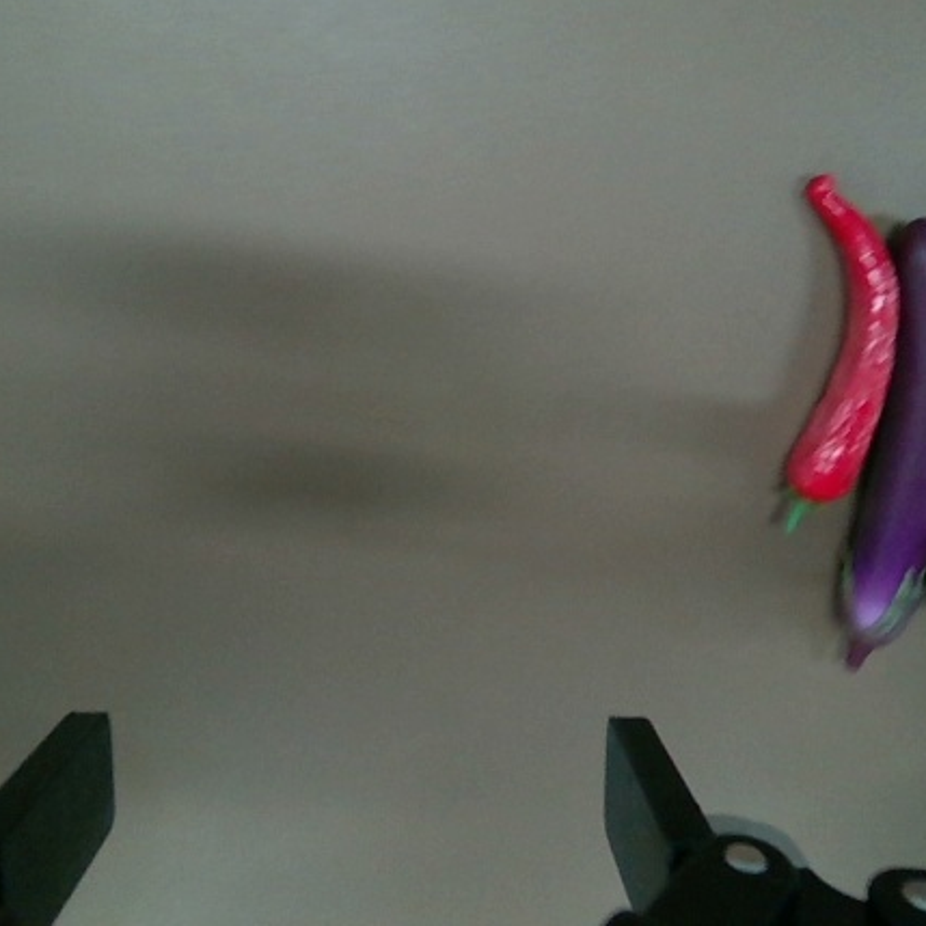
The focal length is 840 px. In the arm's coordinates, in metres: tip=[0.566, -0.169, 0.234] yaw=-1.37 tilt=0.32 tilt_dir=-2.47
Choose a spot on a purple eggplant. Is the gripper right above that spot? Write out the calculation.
Purple eggplant: pixel (918, 456)
Going straight down, the gripper lands at: (315, 373)
Error right in the image ≈ 0.292 m
Error up in the image ≈ -0.053 m
Image right, in the arm's axes = (cos(yaw), sin(yaw)) = (cos(-1.37), sin(-1.37)) = (0.199, -0.980)
Image up, in the arm's axes = (-sin(yaw), cos(yaw)) = (0.980, 0.199)
Move = error right × image right + error up × image up = 0.292 × (0.199, -0.980) + (-0.053) × (0.980, 0.199) = (0.006, -0.297) m
New position = tip + move = (0.566, -0.169) + (0.006, -0.297) = (0.572, -0.466) m
Distance to move = √(0.006² + (-0.297)²) = 0.297 m
Lined up (within 0.02 m)? 0.297 ≥ 0.02, so no
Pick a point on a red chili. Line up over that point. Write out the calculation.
Red chili: pixel (827, 456)
Going straight down, the gripper lands at: (315, 373)
Error right in the image ≈ 0.248 m
Error up in the image ≈ -0.052 m
Image right, in the arm's axes = (cos(yaw), sin(yaw)) = (cos(-1.37), sin(-1.37)) = (0.199, -0.980)
Image up, in the arm's axes = (-sin(yaw), cos(yaw)) = (0.980, 0.199)
Move = error right × image right + error up × image up = 0.248 × (0.199, -0.980) + (-0.052) × (0.980, 0.199) = (-0.002, -0.253) m
New position = tip + move = (0.566, -0.169) + (-0.002, -0.253) = (0.564, -0.422) m
Distance to move = √((-0.002)² + (-0.253)²) = 0.253 m
Lined up before moving (within 0.02 m)? 0.253 ≥ 0.02, so no
